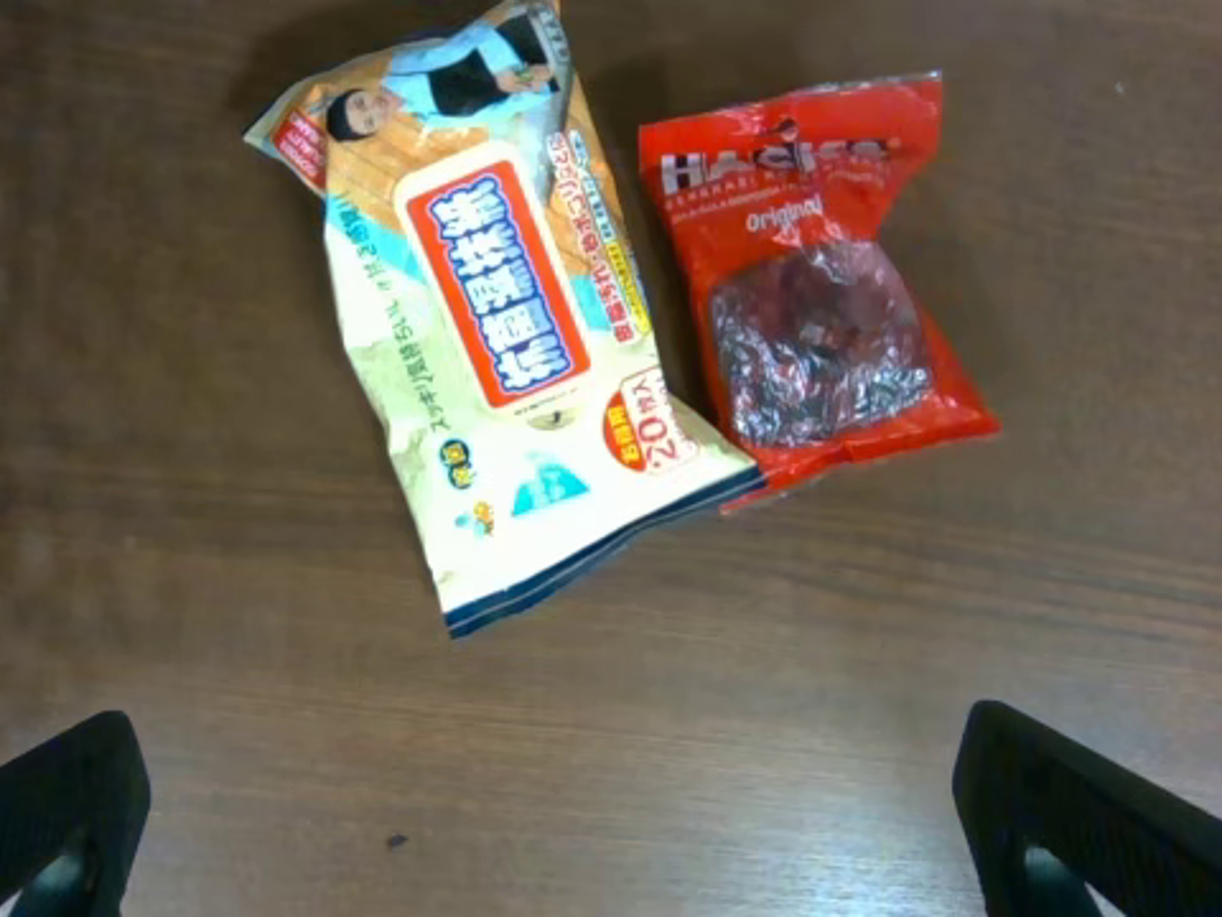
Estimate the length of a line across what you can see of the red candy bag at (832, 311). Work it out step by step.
Physical size ≈ 14.3 cm
Endpoints: (784, 97), (866, 457)
Apparent size = √((866 − 784)² + (457 − 97)²) = 369 px
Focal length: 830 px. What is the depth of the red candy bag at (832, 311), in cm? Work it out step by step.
Depth = focal length × physical size ÷ apparent size = 830 × 14.3 ÷ 369 = 32.2 cm
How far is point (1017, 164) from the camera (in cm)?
36.7
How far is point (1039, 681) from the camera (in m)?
0.365
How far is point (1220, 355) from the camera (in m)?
0.374
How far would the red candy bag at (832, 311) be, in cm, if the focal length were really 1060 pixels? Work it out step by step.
Depth = focal length × physical size ÷ apparent size = 1060 × 14.3 ÷ 369 = 41.1 cm
